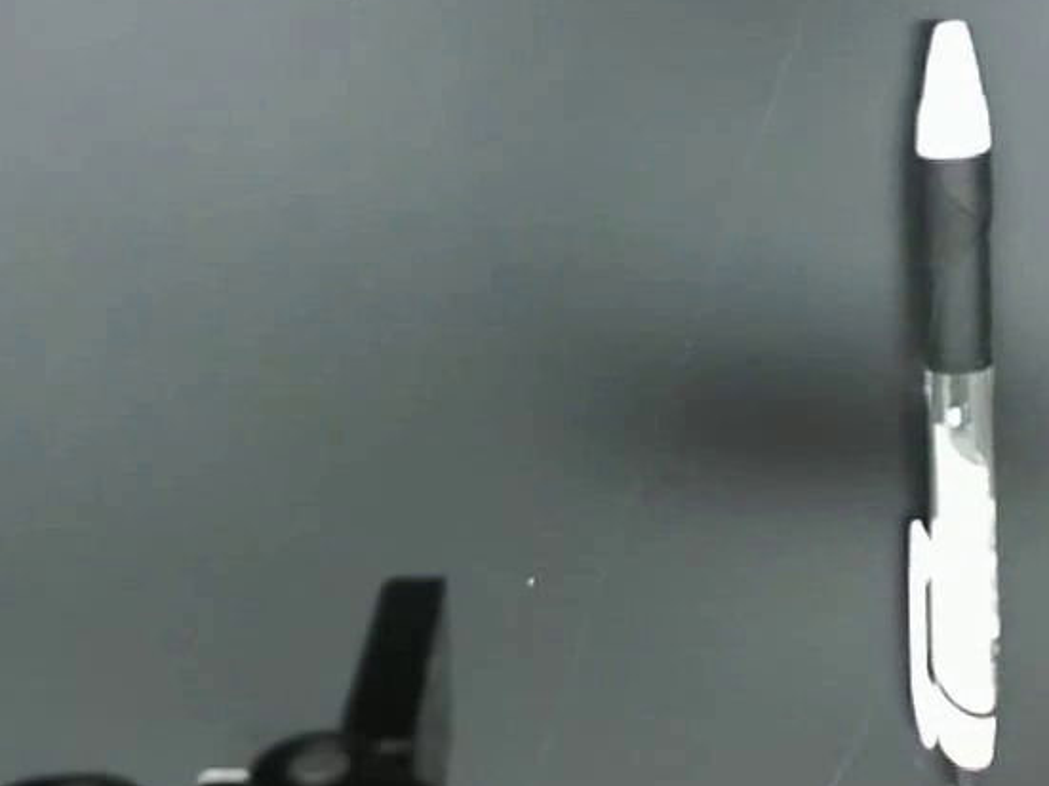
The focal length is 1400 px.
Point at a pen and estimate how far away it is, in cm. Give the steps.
Pixel: (956, 619)
Endpoints: (953, 21), (953, 766)
Span in the image = 766 − 21 = 745 px
Real span ≈ 13.3 cm
Distance = focal length × real span / span in the image = 1400 × 13.3 / 745 = 25.0 cm
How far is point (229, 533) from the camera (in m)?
0.260
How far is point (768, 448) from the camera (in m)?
0.243
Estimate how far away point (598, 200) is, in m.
0.229
